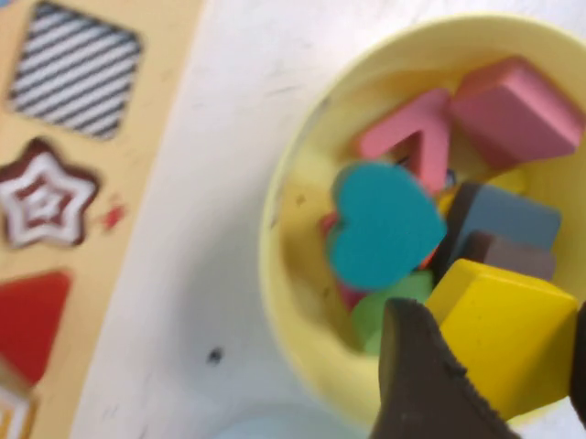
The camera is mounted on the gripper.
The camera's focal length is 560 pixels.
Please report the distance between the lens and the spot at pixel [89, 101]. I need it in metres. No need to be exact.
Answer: 0.17 m
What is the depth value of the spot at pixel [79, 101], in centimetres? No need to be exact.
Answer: 17 cm
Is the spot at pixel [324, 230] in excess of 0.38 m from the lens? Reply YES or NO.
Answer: NO
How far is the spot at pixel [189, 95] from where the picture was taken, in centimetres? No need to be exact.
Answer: 18 cm
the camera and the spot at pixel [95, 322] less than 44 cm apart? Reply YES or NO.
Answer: YES
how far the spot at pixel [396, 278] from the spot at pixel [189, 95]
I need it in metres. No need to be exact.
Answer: 0.09 m
